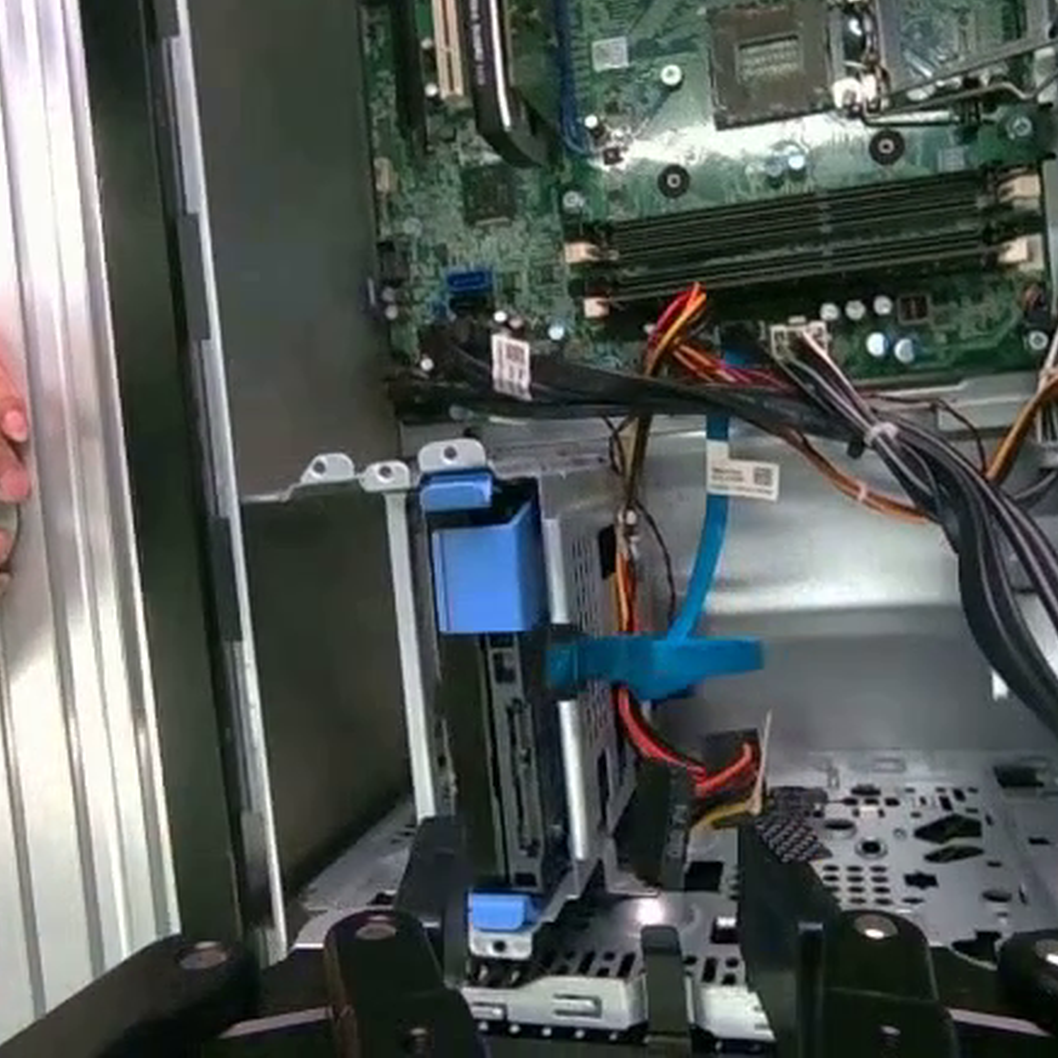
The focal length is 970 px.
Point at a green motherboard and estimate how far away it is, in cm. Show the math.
Location: (651, 129)
Endpoints: (372, 138), (1051, 138)
Span in pixels = 1051 - 372 = 679 px
Real span ≈ 25.1 cm
Depth = focal length × real span / span in pixels = 970 × 25.1 / 679 = 35.9 cm
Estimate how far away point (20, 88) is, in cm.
45.3
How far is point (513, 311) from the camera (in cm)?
37.6
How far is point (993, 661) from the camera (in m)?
0.238
